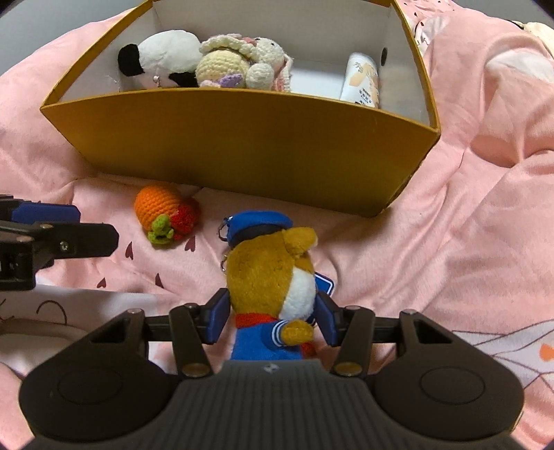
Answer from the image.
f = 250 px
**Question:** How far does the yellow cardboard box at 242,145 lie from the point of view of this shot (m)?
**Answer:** Roughly 0.156 meters.

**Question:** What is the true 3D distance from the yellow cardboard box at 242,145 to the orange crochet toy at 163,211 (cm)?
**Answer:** Roughly 8.2 centimeters.

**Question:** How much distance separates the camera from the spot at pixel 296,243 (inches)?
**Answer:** Roughly 5.3 inches.

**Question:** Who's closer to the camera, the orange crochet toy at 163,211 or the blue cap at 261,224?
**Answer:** The blue cap.

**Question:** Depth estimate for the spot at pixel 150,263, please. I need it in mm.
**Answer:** Roughly 197 millimeters.

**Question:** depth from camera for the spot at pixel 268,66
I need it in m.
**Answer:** Roughly 0.207 meters.

